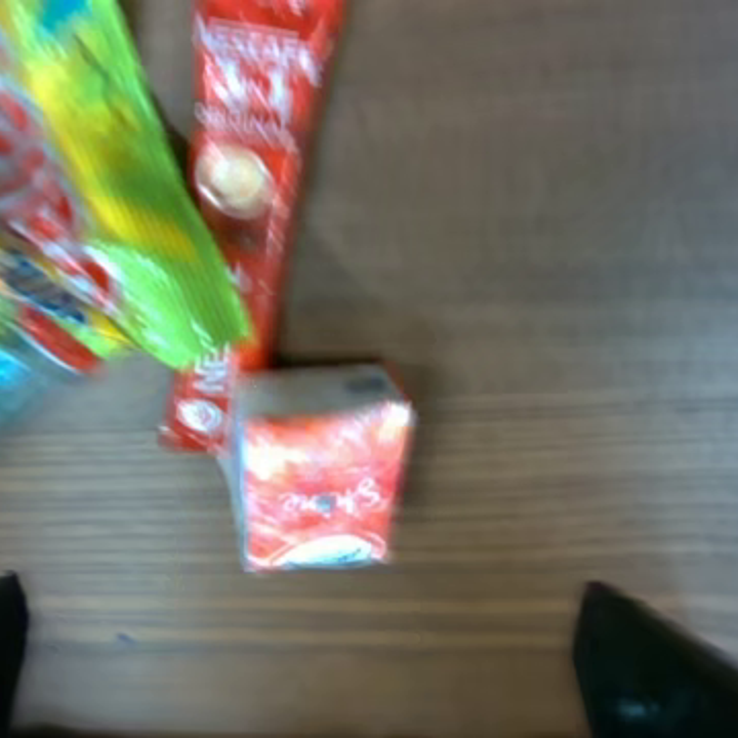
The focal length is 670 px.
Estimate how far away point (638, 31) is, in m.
0.161
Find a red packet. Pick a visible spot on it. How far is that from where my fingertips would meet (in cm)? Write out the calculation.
Where the fingertips would meet: pixel (298, 610), depth ≈ 9.5 cm
Red packet: pixel (326, 419), depth ≈ 19.4 cm
Forward = object depth − fingertip depth = 19.4 − 9.5 = 9.9 cm
Right of the fingertips ≈ 0.8 cm
Down from the fingertips ≈ -2.0 cm
Distance = √(forward² + right² + down²) = √(9.9² + 0.8² + (-2.0)²) = 10.1 cm
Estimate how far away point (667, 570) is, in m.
0.260
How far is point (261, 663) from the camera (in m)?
0.321
